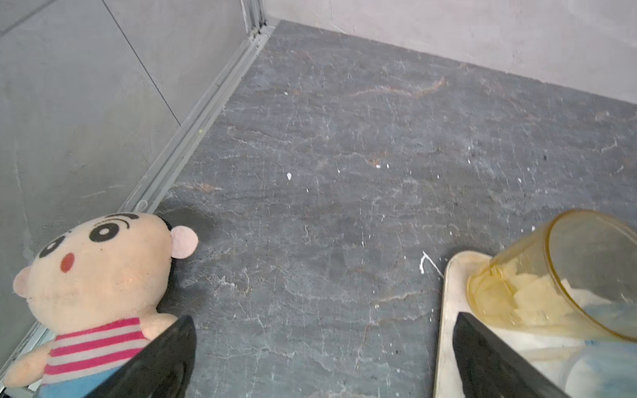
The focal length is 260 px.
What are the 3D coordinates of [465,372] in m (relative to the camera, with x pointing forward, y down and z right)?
(0.090, 0.055, 0.050)

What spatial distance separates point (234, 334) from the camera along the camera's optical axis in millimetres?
285

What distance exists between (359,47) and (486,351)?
509 millimetres

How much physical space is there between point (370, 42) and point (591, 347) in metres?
0.50

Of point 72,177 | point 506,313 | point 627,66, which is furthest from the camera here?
point 627,66

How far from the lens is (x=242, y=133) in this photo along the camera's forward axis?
0.40 metres

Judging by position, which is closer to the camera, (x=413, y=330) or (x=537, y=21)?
(x=413, y=330)

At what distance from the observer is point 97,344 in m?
0.22

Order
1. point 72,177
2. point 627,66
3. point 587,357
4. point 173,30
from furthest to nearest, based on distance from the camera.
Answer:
point 627,66 → point 173,30 → point 72,177 → point 587,357

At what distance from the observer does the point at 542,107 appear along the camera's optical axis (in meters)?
0.42

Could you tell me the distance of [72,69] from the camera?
28.5 cm

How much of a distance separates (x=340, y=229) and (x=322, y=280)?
0.06 meters

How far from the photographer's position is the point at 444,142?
39.2 cm

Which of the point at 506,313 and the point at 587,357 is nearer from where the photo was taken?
the point at 587,357

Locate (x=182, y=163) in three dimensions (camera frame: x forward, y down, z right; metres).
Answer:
(0.373, -0.048, -0.193)

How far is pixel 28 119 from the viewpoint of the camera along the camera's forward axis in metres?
0.27

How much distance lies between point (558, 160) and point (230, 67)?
0.58 meters

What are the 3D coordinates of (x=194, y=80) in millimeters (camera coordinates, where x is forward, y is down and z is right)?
(454, -196, -218)

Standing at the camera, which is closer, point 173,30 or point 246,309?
point 246,309

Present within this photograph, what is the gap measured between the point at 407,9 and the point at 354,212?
1.219 feet

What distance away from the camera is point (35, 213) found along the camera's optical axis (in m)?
0.30

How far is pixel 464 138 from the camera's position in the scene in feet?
1.30

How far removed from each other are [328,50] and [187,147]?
0.30 metres
